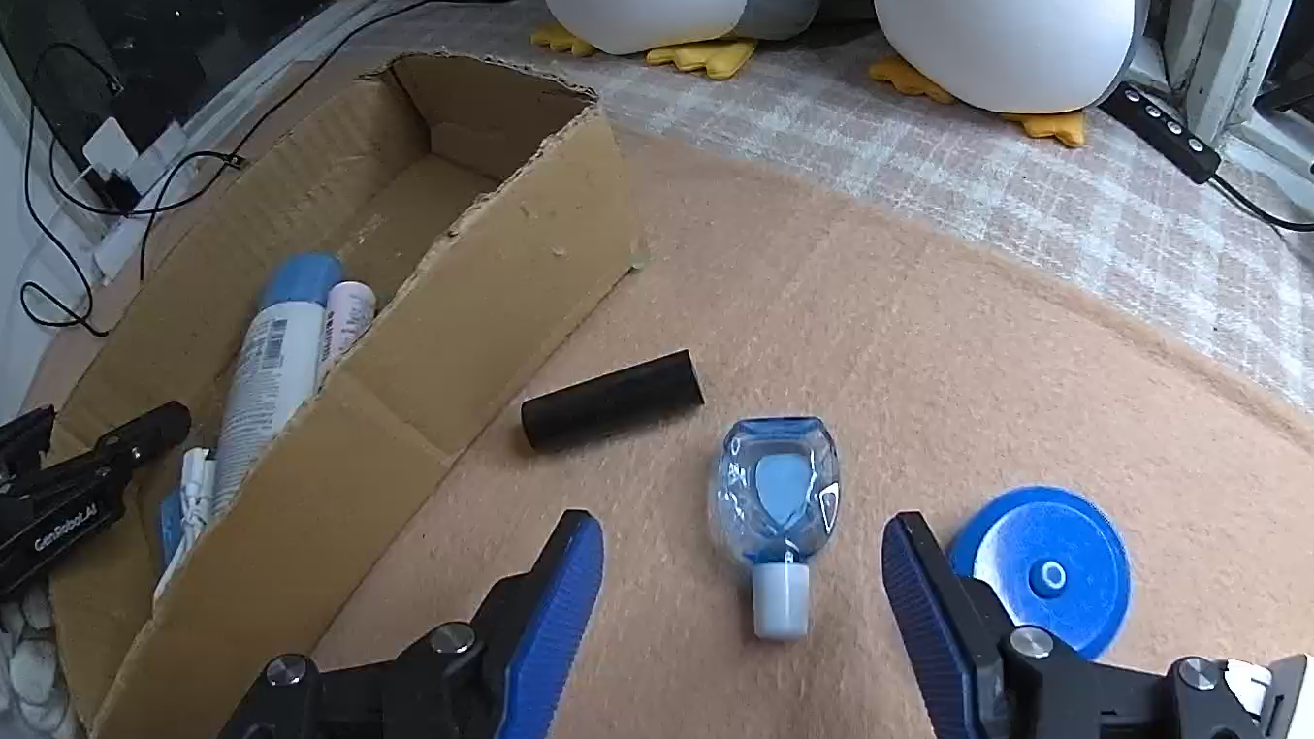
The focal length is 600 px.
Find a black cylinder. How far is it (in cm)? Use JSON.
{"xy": [578, 414], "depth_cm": 16.3}
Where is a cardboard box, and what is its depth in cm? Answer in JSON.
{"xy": [464, 186], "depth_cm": 23.9}
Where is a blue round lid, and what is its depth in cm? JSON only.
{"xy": [1041, 545], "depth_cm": 12.8}
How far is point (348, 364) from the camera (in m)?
0.12
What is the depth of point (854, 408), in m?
0.17
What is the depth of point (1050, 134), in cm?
22.5
